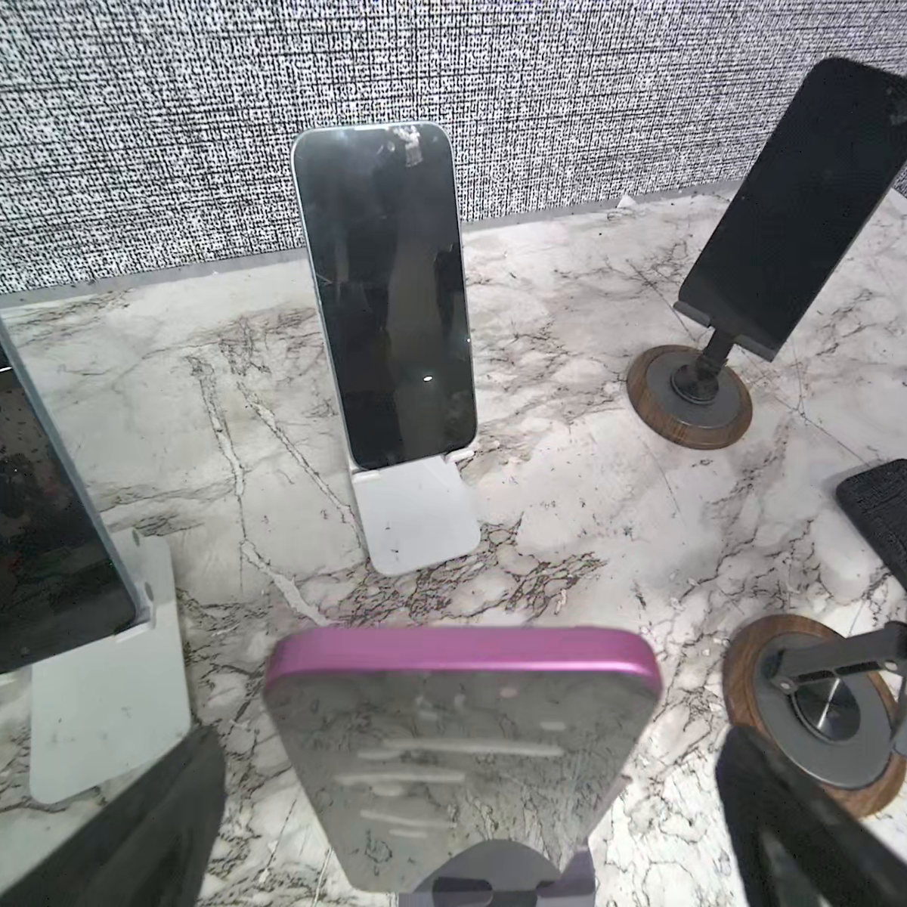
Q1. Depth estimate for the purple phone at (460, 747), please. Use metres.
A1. 0.097 meters

